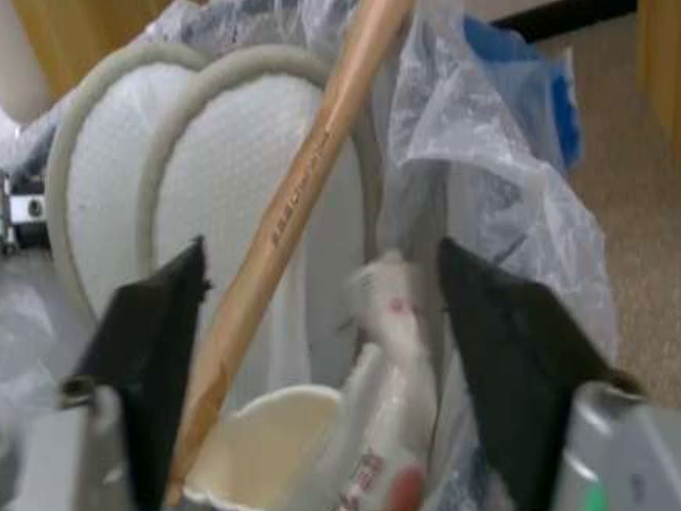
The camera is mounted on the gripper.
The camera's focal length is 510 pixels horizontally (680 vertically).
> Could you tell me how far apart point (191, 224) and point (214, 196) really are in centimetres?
1.2 centimetres
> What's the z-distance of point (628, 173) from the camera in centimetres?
66.8 centimetres
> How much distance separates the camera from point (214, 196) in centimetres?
17.9 centimetres
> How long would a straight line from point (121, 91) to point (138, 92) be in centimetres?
0.6 centimetres
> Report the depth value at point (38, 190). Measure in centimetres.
18.7 centimetres
